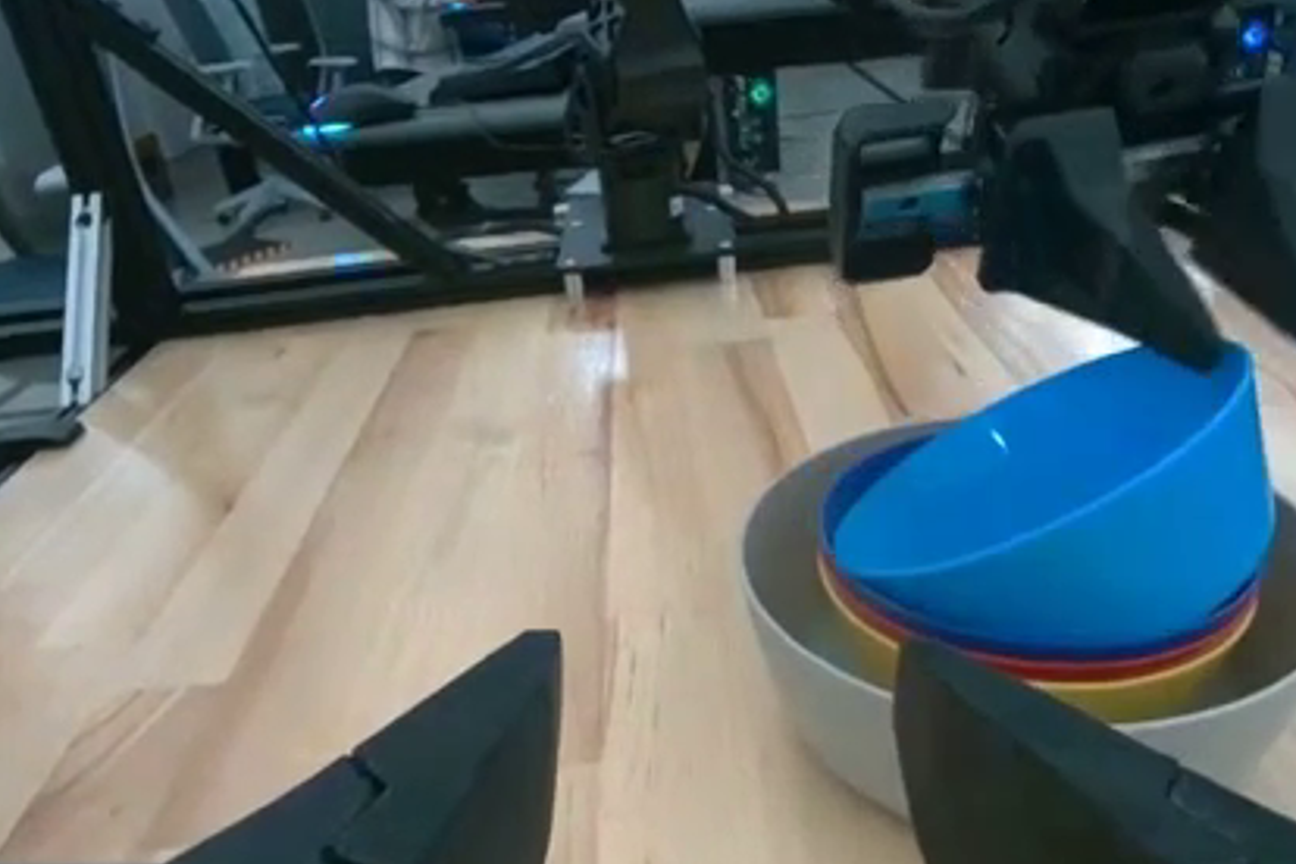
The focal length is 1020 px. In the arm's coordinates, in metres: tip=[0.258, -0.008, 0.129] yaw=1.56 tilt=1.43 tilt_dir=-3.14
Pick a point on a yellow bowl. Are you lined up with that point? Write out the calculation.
Yellow bowl: pixel (1150, 696)
Going straight down, the gripper lands: below the picture
Error right in the picture ≈ 0.095 m
Error up in the picture ≈ 0.099 m
Picture right, in the arm's axes = (cos(yaw), sin(yaw)) = (cos(1.56), sin(1.56)) = (0.011, 1.000)
Picture up, in the arm's axes = (-sin(yaw), cos(yaw)) = (-1.000, 0.011)
Move = error right · picture right + error up · picture up = 0.095 · (0.011, 1.000) + 0.099 · (-1.000, 0.011) = (-0.098, 0.096) m
New position = tip + move = (0.258, -0.008) + (-0.098, 0.096) = (0.160, 0.088) m
Distance to move = √((-0.098)² + 0.096²) = 0.137 m
Lined up (within 0.02 m)? 0.137 ≥ 0.02, so no
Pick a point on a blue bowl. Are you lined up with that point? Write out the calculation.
Blue bowl: pixel (1069, 527)
Going straight down, the gripper lands: below the picture
Error right in the picture ≈ 0.076 m
Error up in the picture ≈ 0.109 m
Picture right, in the arm's axes = (cos(yaw), sin(yaw)) = (cos(1.56), sin(1.56)) = (0.011, 1.000)
Picture up, in the arm's axes = (-sin(yaw), cos(yaw)) = (-1.000, 0.011)
Move = error right · picture right + error up · picture up = 0.076 · (0.011, 1.000) + 0.109 · (-1.000, 0.011) = (-0.108, 0.077) m
New position = tip + move = (0.258, -0.008) + (-0.108, 0.077) = (0.150, 0.069) m
Distance to move = √((-0.108)² + 0.077²) = 0.133 m
Lined up (within 0.02 m)? 0.133 ≥ 0.02, so no
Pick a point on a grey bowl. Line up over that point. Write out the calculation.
Grey bowl: pixel (1219, 737)
Going straight down, the gripper lands: below the picture
Error right in the picture ≈ 0.106 m
Error up in the picture ≈ 0.087 m
Picture right, in the arm's axes = (cos(yaw), sin(yaw)) = (cos(1.56), sin(1.56)) = (0.011, 1.000)
Picture up, in the arm's axes = (-sin(yaw), cos(yaw)) = (-1.000, 0.011)
Move = error right · picture right + error up · picture up = 0.106 · (0.011, 1.000) + 0.087 · (-1.000, 0.011) = (-0.086, 0.107) m
New position = tip + move = (0.258, -0.008) + (-0.086, 0.107) = (0.172, 0.099) m
Distance to move = √((-0.086)² + 0.107²) = 0.137 m
Lined up to begin with (within 0.02 m)? 0.137 ≥ 0.02, so no
